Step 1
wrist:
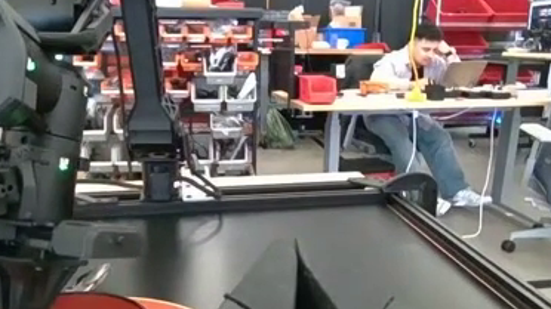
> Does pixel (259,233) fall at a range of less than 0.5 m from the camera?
No.
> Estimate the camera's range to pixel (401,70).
2.815 m.
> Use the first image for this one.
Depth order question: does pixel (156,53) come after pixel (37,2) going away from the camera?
Yes.
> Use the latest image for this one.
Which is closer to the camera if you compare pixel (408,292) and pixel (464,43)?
Pixel (408,292).
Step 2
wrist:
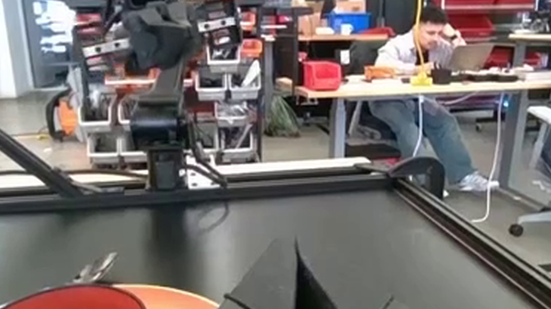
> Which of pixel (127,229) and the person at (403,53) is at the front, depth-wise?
Pixel (127,229).
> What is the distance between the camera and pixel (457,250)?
0.578 m.
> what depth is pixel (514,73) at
2.805 m.
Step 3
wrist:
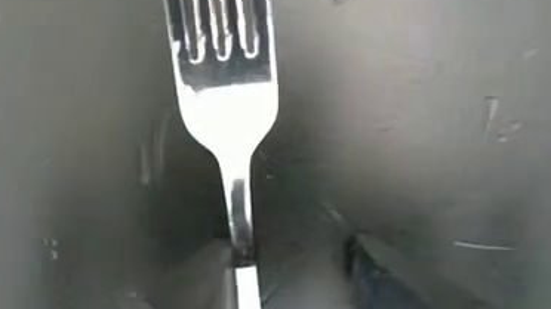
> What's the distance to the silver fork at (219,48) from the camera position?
0.103 m.
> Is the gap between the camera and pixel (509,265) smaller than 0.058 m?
No.
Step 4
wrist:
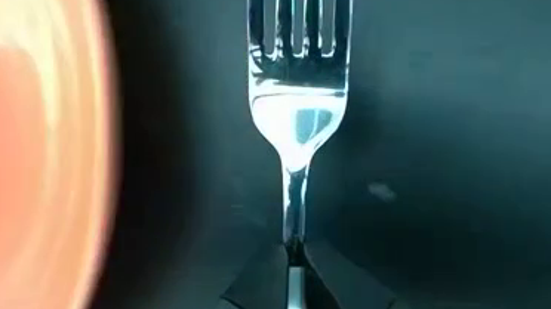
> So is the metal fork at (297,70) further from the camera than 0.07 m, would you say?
Yes.
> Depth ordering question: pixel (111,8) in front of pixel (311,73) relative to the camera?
No.
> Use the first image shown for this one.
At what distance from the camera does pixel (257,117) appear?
2.398 m.
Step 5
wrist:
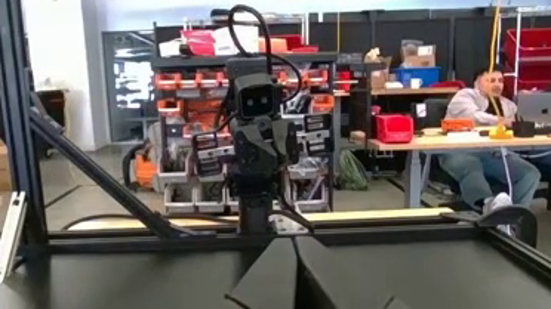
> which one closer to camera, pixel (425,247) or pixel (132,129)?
Pixel (425,247).
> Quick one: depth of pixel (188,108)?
2.429 m.
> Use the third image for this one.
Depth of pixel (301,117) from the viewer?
0.106 m.
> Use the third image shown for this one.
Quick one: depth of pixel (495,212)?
0.112 m.
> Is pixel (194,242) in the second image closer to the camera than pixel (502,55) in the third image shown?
No.
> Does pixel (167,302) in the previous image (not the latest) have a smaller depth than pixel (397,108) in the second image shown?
Yes.
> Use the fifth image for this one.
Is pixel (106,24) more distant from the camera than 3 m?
Yes.
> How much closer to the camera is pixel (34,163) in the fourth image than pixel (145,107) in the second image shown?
0.540 m.
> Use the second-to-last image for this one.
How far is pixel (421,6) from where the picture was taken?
0.133 m.
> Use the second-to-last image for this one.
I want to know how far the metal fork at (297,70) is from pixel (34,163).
0.092 m.
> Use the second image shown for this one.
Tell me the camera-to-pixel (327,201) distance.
0.727 m.
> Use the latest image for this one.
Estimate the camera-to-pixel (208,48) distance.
2.573 m.
